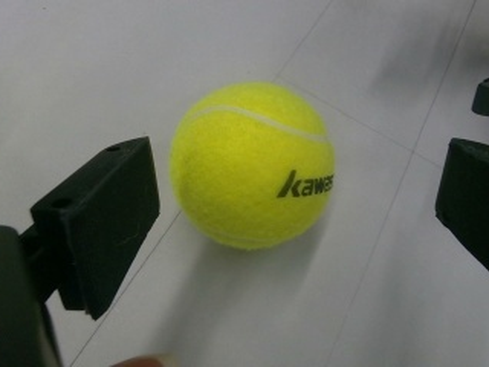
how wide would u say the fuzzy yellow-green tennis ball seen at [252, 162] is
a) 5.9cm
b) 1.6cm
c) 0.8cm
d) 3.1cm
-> a)
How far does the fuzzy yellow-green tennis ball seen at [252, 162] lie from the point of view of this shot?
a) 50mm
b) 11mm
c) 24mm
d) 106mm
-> d)
